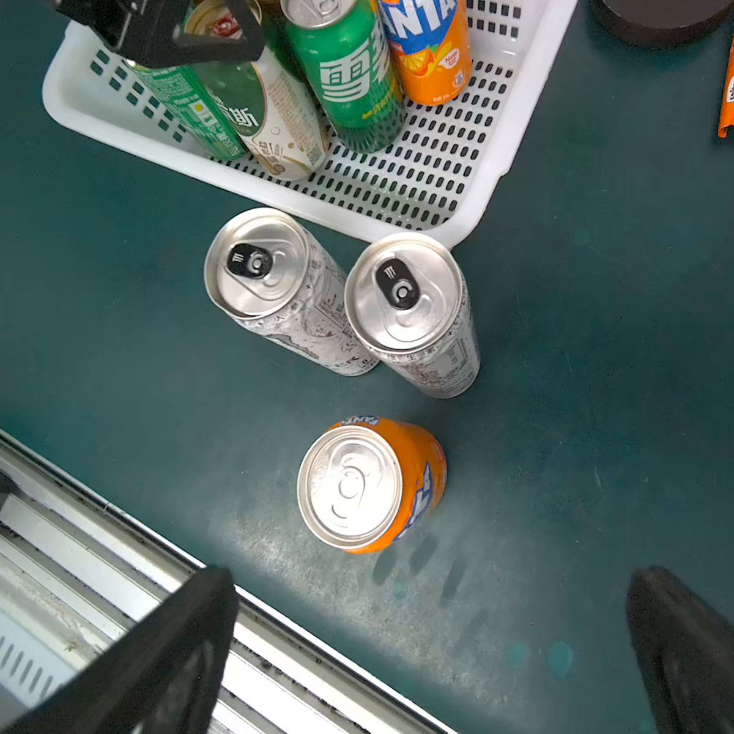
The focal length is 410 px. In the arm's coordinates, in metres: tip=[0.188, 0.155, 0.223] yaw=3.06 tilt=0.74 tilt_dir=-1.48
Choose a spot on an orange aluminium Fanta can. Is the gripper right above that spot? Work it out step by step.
Orange aluminium Fanta can: pixel (425, 26)
Spot straight below the gripper: (468, 515)
Offset right in the image ≈ -0.021 m
Offset up in the image ≈ 0.312 m
Image right, in the arm's axes = (cos(yaw), sin(yaw)) = (cos(3.06), sin(3.06)) = (-0.997, 0.082)
Image up, in the arm's axes = (-sin(yaw), cos(yaw)) = (-0.082, -0.997)
Move = offset right × image right + offset up × image up = -0.021 × (-0.997, 0.082) + 0.312 × (-0.082, -0.997) = (-0.005, -0.313) m
Goal = tip + move = (0.188, 0.155) + (-0.005, -0.313) = (0.183, -0.158) m
Length of the move = √((-0.005)² + (-0.313)²) = 0.313 m
Lined up (within 0.02 m)? 0.313 ≥ 0.02, so no
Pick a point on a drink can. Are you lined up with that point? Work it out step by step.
Drink can: pixel (372, 478)
Spot straight below the gripper: (468, 515)
Offset right in the image ≈ -0.041 m
Offset up in the image ≈ 0.025 m
Image right, in the arm's axes = (cos(yaw), sin(yaw)) = (cos(3.06), sin(3.06)) = (-0.997, 0.082)
Image up, in the arm's axes = (-sin(yaw), cos(yaw)) = (-0.082, -0.997)
Move = offset right × image right + offset up × image up = -0.041 × (-0.997, 0.082) + 0.025 × (-0.082, -0.997) = (0.039, -0.028) m
Goal = tip + move = (0.188, 0.155) + (0.039, -0.028) = (0.227, 0.127) m
Length of the move = √(0.039² + (-0.028)²) = 0.048 m
Lined up (within 0.02 m)? 0.048 ≥ 0.02, so no
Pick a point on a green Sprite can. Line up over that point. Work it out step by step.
Green Sprite can: pixel (335, 32)
Spot straight below the gripper: (468, 515)
Offset right in the image ≈ -0.074 m
Offset up in the image ≈ 0.285 m
Image right, in the arm's axes = (cos(yaw), sin(yaw)) = (cos(3.06), sin(3.06)) = (-0.997, 0.082)
Image up, in the arm's axes = (-sin(yaw), cos(yaw)) = (-0.082, -0.997)
Move = offset right × image right + offset up × image up = -0.074 × (-0.997, 0.082) + 0.285 × (-0.082, -0.997) = (0.050, -0.290) m
Goal = tip + move = (0.188, 0.155) + (0.050, -0.290) = (0.238, -0.135) m
Length of the move = √(0.050² + (-0.290)²) = 0.294 m
Already lined up (within 0.02 m)? 0.294 ≥ 0.02, so no
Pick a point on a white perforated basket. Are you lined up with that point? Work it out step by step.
White perforated basket: pixel (425, 185)
Spot straight below the gripper: (468, 515)
Offset right in the image ≈ -0.032 m
Offset up in the image ≈ 0.256 m
Image right, in the arm's axes = (cos(yaw), sin(yaw)) = (cos(3.06), sin(3.06)) = (-0.997, 0.082)
Image up, in the arm's axes = (-sin(yaw), cos(yaw)) = (-0.082, -0.997)
Move = offset right × image right + offset up × image up = -0.032 × (-0.997, 0.082) + 0.256 × (-0.082, -0.997) = (0.011, -0.258) m
Goal = tip + move = (0.188, 0.155) + (0.011, -0.258) = (0.199, -0.103) m
Length of the move = √(0.011² + (-0.258)²) = 0.258 m
Lined up (within 0.02 m)? 0.258 ≥ 0.02, so no
